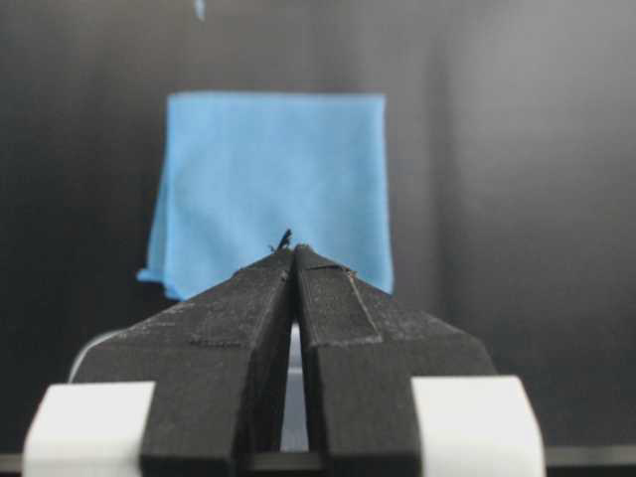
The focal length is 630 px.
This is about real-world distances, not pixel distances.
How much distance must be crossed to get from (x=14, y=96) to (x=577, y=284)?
41.7 cm

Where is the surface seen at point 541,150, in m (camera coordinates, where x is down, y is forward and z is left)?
(-0.058, 0.436, -0.162)

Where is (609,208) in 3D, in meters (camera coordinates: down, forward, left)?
(-0.017, 0.419, -0.202)

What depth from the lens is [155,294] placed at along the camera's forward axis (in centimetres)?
39.7

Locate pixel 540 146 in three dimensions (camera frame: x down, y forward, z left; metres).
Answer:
(-0.061, 0.437, -0.162)

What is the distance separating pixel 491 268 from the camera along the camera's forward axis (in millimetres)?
405

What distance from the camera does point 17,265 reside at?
411mm

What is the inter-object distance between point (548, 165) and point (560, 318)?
0.351ft

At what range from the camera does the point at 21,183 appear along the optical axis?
437 millimetres

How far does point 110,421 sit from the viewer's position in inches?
2.86

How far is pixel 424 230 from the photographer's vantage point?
16.36 inches

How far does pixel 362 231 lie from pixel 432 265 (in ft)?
0.165

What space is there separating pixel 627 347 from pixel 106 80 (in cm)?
39.8

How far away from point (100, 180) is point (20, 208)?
0.189ft

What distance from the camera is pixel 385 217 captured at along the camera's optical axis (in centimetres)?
41.5

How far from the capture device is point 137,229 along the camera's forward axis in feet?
1.362

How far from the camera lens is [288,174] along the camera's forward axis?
0.424 metres

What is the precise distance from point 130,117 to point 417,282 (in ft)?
0.765
